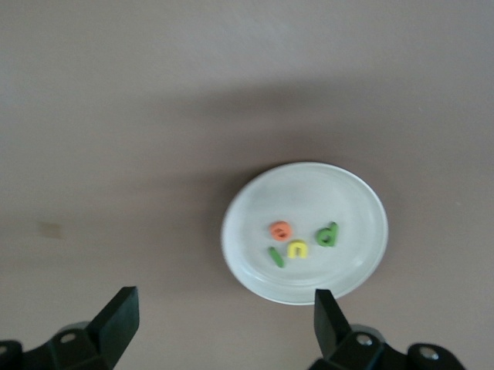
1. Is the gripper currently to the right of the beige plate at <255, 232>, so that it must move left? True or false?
False
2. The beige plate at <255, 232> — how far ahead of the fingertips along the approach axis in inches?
8.5
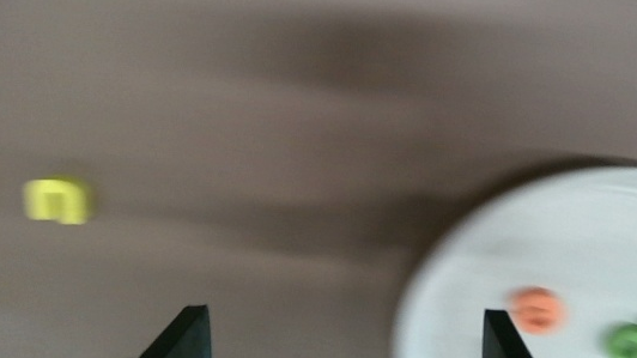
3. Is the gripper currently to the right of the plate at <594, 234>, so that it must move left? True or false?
False
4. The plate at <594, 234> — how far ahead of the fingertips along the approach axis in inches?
2.8
